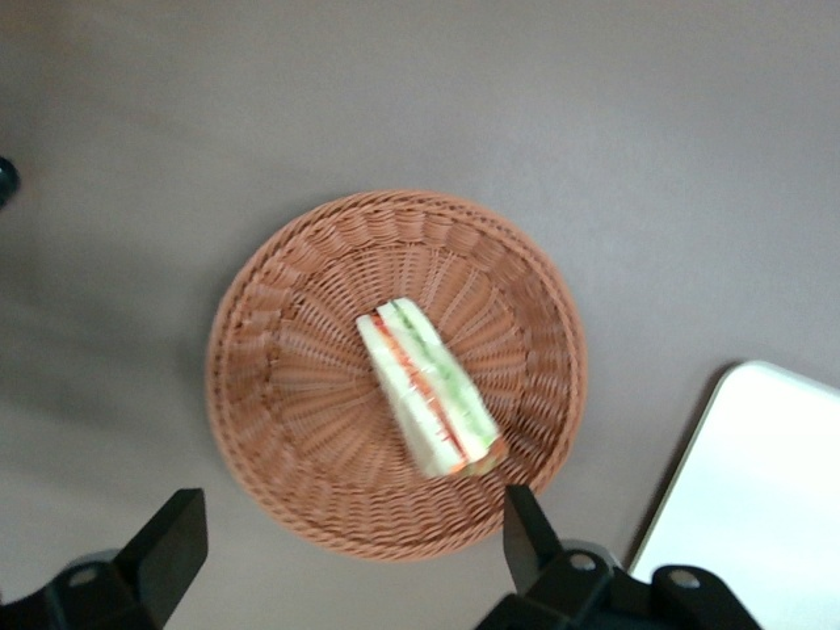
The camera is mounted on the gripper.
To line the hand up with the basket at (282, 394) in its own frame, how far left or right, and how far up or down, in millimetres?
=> Left 103 mm, then down 51 mm
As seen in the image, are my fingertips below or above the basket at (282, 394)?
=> Below
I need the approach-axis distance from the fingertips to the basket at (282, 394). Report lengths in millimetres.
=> 256 mm
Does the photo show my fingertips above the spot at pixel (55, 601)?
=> Yes
